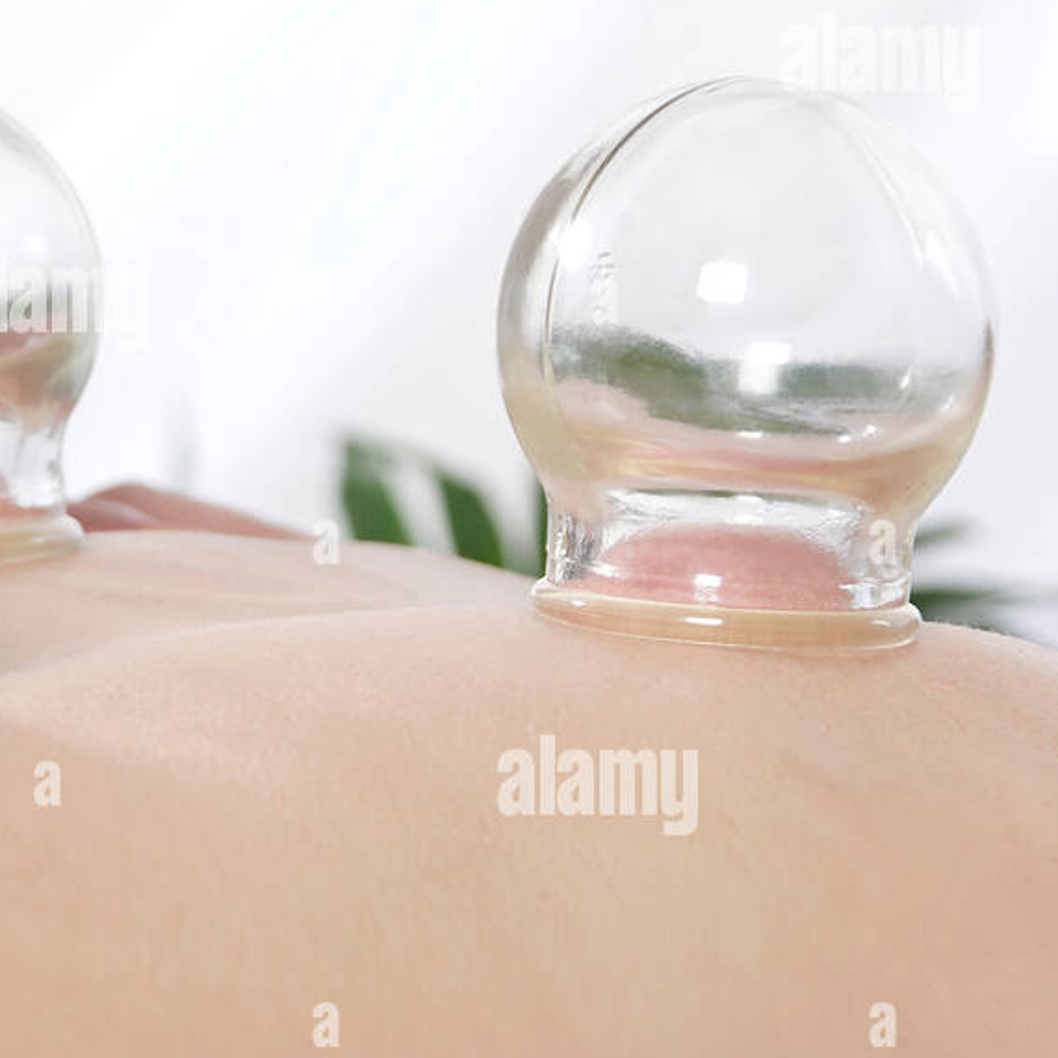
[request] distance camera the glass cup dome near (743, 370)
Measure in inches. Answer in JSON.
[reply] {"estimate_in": 17.3}
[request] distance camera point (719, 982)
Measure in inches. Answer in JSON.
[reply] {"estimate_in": 13.9}
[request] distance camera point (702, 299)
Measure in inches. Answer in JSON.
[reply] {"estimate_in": 17.4}
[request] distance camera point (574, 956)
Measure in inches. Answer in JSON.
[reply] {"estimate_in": 14.0}
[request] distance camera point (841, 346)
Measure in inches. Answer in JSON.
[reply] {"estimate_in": 17.3}
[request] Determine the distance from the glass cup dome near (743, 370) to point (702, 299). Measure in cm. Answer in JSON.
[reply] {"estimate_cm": 1.1}
